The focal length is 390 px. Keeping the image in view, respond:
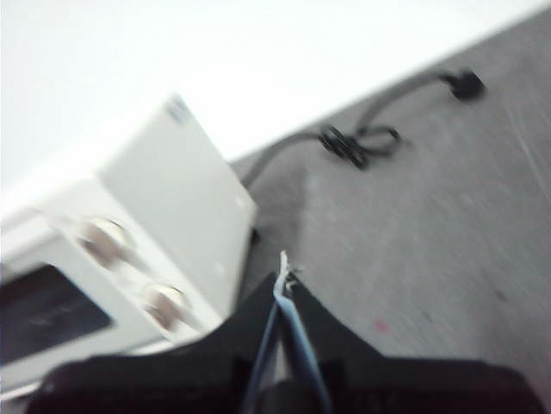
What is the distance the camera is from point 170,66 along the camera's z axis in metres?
0.74

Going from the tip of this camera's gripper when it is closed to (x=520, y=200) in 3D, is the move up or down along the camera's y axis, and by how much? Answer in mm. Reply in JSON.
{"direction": "up", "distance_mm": 30}

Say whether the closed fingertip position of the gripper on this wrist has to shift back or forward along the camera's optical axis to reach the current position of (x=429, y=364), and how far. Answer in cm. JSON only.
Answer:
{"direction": "back", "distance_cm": 7.7}

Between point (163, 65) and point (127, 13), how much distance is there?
0.10 metres

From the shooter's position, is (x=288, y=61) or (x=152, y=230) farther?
(x=288, y=61)

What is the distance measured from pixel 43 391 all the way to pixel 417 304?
11.47 inches

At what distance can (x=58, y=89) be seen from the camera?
79.6 centimetres

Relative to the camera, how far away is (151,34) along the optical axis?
2.339ft

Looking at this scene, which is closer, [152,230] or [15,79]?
[152,230]

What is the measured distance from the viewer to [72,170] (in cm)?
32.8

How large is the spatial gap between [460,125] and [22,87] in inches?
32.73

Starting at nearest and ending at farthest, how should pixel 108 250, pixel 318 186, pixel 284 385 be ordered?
pixel 284 385, pixel 108 250, pixel 318 186

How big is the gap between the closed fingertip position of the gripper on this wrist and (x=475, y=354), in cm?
18.5

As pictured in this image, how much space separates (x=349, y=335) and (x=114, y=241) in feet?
0.85

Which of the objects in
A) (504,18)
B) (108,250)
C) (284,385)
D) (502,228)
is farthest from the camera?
(504,18)

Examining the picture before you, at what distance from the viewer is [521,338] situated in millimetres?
245

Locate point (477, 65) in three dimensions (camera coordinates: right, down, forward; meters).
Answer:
(0.301, -0.217, 0.601)

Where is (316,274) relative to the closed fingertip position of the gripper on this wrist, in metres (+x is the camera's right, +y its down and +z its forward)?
(0.035, 0.044, 0.259)

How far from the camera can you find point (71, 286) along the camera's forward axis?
1.120 feet

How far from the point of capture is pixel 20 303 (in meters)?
0.36

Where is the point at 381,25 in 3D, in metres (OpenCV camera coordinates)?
(0.170, -0.308, 0.667)

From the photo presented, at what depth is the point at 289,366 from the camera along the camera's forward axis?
107 mm

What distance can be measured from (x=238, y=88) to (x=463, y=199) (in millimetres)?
511

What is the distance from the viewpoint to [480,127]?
46.0 centimetres

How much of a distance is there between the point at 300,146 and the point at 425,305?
1.461 ft

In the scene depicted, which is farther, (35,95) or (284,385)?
(35,95)

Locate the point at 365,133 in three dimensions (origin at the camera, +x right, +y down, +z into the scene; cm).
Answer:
(11.8, -10.3, 55.2)
